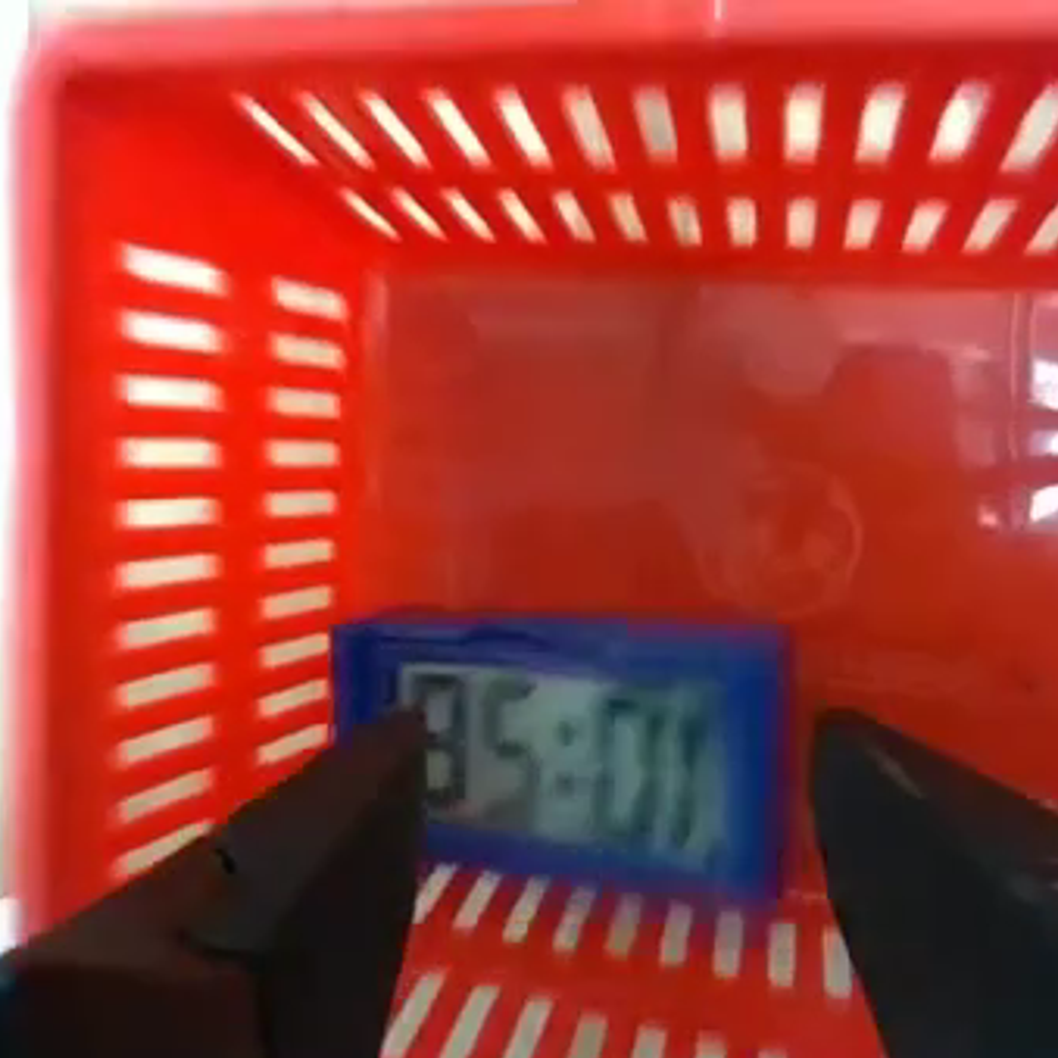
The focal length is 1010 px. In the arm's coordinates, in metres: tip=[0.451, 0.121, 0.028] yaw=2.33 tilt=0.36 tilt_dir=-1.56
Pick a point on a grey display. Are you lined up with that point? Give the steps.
Grey display: at (575, 750)
Spot straight below the gripper: (663, 699)
Offset right in the image: about -0.012 m
Offset up in the image: about -0.008 m
Image right, in the arm's axes = (cos(yaw), sin(yaw)) = (cos(2.33), sin(2.33)) = (-0.688, 0.725)
Image up, in the arm's axes = (-sin(yaw), cos(yaw)) = (-0.725, -0.688)
Move = offset right * image right + offset up * image up = -0.012 * (-0.688, 0.725) + (-0.008) * (-0.725, -0.688) = (0.014, -0.003) m
Target = tip + move = (0.451, 0.121) + (0.014, -0.003) = (0.465, 0.118) m
Length of the move = sqrt(0.014^2 + (-0.003)^2) = 0.014 m
Lined up (within 0.02 m)? 0.014 < 0.02, so yes
